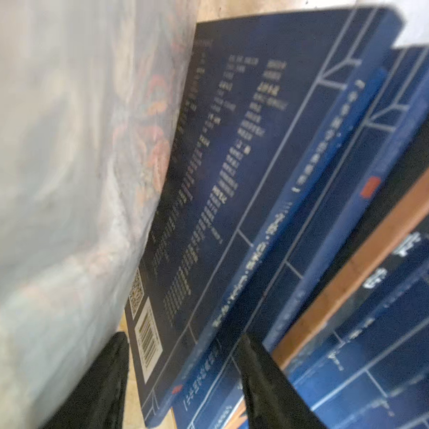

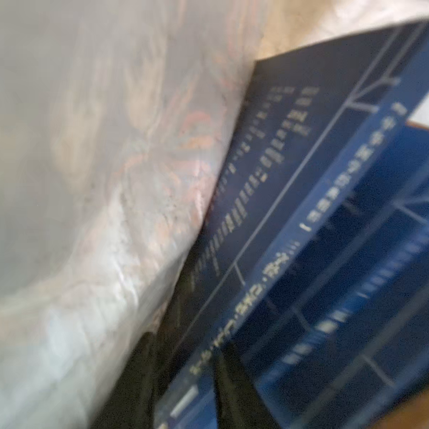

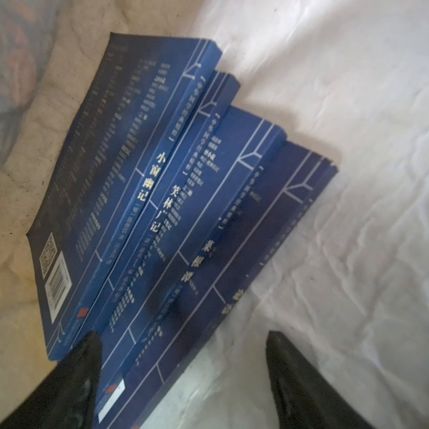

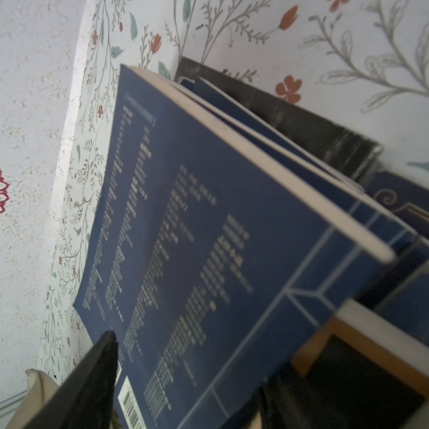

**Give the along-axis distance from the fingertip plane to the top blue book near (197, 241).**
1.4 centimetres

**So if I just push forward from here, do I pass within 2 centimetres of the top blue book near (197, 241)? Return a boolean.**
False

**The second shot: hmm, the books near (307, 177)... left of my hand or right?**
Right

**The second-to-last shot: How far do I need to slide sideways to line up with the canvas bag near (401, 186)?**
Right 7.0 centimetres

